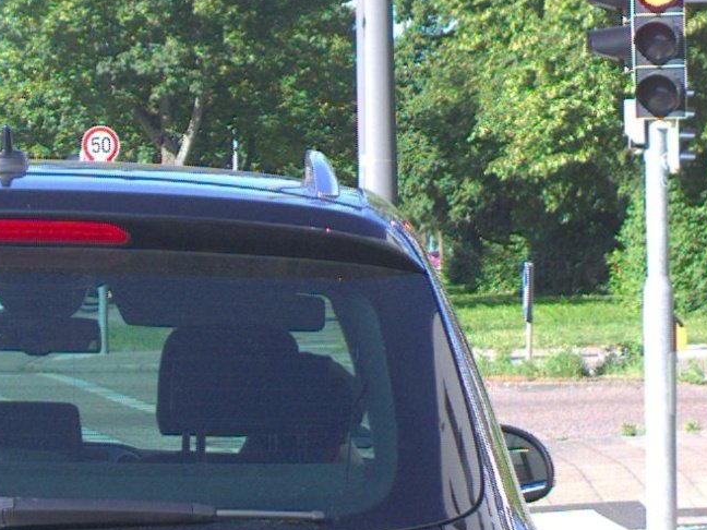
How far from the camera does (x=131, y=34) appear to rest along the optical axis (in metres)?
67.8

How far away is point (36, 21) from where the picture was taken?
6710cm

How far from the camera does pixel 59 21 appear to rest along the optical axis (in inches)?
2663

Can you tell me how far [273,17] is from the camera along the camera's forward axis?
220ft

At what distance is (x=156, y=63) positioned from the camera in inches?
2663

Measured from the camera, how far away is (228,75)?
67.8 m

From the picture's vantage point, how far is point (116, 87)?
72564mm
